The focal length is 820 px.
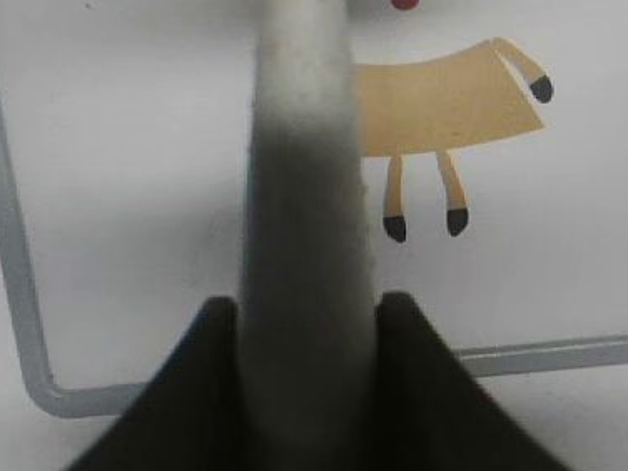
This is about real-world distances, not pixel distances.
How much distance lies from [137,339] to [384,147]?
8.5cm

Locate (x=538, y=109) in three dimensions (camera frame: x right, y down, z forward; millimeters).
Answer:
(55, -31, 201)

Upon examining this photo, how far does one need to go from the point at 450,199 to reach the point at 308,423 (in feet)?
0.41

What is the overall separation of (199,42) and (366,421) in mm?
133

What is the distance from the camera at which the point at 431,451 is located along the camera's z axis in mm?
81

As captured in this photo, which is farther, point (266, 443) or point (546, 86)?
point (546, 86)

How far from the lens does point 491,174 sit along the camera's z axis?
205 mm

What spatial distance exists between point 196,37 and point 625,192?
0.11 metres

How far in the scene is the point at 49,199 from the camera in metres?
0.22

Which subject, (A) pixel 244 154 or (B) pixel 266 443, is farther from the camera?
(A) pixel 244 154

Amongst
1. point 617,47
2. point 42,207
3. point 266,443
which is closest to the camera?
point 266,443

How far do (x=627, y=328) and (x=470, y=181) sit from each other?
0.06 m

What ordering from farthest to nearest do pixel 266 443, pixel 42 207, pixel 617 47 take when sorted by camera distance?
pixel 42 207 → pixel 617 47 → pixel 266 443

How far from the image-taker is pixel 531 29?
19.6 cm

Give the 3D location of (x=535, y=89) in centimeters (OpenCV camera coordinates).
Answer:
(5.4, -3.6, 20.0)

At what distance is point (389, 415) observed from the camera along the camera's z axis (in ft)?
0.33

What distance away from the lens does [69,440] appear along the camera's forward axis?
239 mm

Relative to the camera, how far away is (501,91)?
20.0 centimetres

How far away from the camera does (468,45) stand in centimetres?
19.8

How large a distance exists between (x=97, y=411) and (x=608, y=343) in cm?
13.8

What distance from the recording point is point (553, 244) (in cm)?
20.8

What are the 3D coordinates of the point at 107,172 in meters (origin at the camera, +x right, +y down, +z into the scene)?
(-0.054, -0.016, 0.214)

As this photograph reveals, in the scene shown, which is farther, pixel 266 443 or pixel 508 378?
pixel 508 378
